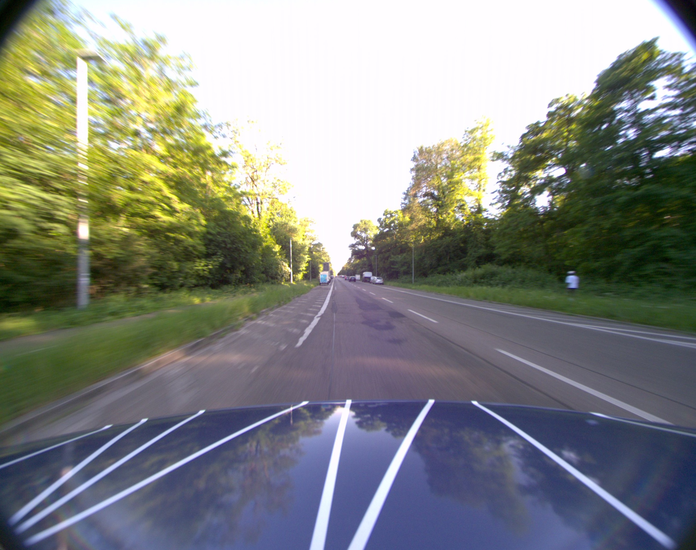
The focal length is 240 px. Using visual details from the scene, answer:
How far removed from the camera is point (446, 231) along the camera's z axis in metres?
40.1

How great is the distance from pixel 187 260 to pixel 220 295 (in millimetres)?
3044

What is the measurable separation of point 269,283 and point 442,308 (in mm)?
24576

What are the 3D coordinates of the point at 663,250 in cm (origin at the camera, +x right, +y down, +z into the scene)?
(1638, -143, 1273)

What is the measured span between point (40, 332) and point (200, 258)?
9958 mm

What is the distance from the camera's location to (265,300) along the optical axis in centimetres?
1299

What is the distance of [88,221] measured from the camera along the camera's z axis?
28.1ft

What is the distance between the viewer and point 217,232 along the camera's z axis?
15.7m

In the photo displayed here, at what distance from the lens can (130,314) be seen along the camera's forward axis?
9115 millimetres

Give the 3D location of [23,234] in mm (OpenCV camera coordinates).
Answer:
(-8206, -1087, 6156)

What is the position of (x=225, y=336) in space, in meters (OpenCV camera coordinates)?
(-3.63, 1.70, 7.15)

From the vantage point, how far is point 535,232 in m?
24.1

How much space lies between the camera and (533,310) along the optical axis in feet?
36.8

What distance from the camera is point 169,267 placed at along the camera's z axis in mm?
12490

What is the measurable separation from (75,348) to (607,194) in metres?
22.6

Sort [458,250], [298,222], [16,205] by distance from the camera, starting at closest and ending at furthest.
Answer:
[16,205] → [458,250] → [298,222]

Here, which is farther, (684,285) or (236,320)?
(684,285)

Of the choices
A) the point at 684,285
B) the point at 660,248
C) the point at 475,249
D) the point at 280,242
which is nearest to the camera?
the point at 684,285

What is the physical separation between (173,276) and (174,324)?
969 centimetres

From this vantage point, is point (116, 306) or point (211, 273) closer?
point (116, 306)

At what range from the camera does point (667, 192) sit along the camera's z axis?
12.1 meters

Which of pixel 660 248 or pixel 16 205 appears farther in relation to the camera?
pixel 660 248

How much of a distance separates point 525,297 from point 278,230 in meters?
47.4
